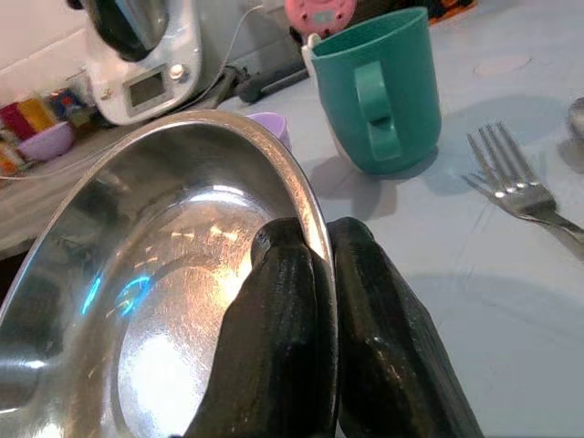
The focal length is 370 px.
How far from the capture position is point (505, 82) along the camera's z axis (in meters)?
0.319

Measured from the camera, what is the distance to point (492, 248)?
17.7cm

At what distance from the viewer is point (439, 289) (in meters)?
0.168

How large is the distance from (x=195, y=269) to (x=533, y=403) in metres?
0.128

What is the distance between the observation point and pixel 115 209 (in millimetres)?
171

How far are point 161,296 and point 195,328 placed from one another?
1.12 inches

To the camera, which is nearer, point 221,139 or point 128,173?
point 221,139

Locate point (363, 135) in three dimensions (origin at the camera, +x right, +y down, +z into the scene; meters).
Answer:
(0.043, -0.048, 0.228)

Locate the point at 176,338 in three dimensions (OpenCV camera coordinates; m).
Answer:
(-0.045, 0.048, 0.143)

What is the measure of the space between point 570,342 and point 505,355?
0.071 feet

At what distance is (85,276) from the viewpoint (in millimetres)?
175

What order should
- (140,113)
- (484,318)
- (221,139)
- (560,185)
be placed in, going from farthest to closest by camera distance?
(140,113) → (560,185) → (484,318) → (221,139)

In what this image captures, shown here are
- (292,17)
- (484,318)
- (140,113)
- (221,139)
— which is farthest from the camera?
(140,113)

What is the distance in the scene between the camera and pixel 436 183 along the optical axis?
234 millimetres

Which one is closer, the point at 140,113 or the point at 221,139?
the point at 221,139

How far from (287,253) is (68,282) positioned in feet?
0.472

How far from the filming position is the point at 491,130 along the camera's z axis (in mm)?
259

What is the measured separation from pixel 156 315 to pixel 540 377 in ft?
0.474

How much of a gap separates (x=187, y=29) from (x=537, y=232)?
796 millimetres

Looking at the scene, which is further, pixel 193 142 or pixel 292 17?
pixel 292 17

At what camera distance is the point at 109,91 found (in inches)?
32.75

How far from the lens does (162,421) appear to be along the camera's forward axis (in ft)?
0.436

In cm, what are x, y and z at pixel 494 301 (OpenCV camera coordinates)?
(8.4, 3.7, 15.5)
